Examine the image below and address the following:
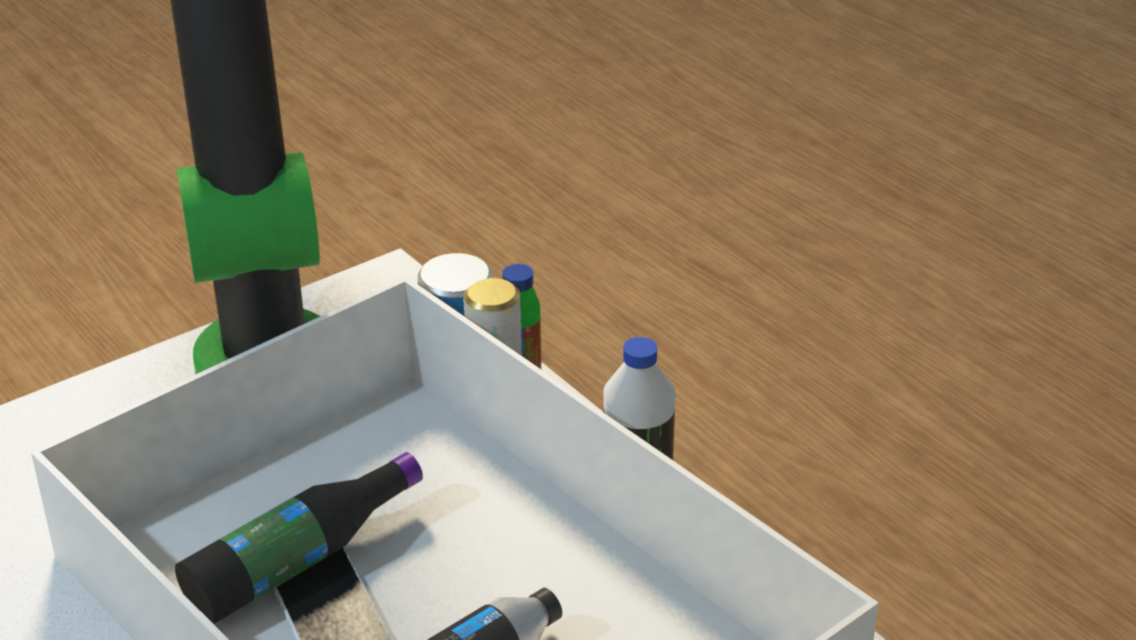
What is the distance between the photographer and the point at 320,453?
1.73 meters

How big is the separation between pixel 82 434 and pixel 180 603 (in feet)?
0.79

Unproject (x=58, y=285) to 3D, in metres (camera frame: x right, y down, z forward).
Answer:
(-0.996, -0.067, 3.561)

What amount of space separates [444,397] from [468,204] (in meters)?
2.03

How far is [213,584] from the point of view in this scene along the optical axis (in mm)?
1507

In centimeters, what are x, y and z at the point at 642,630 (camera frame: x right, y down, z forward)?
(6.3, 26.2, 153.5)

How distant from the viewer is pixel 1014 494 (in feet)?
9.95

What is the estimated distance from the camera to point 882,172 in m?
3.89

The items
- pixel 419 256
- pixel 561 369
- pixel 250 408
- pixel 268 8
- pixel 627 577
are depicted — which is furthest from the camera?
pixel 268 8

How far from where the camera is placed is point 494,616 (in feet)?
4.83

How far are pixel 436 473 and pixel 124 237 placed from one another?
216.4 cm

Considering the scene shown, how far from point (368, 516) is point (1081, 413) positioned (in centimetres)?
193.1

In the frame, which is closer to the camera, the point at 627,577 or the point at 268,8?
the point at 627,577

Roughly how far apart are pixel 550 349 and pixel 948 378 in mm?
728

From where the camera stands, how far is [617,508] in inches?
63.86

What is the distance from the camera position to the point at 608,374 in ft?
10.86

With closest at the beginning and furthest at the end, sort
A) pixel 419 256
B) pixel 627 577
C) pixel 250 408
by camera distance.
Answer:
pixel 627 577, pixel 250 408, pixel 419 256

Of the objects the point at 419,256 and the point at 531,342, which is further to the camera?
the point at 419,256

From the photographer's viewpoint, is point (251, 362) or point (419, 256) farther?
point (419, 256)

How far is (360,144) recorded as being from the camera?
13.137 ft

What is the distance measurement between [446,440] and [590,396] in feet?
4.99

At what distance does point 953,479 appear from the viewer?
306.4 cm

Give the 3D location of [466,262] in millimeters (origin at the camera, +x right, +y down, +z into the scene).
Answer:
(-101, -57, 1802)
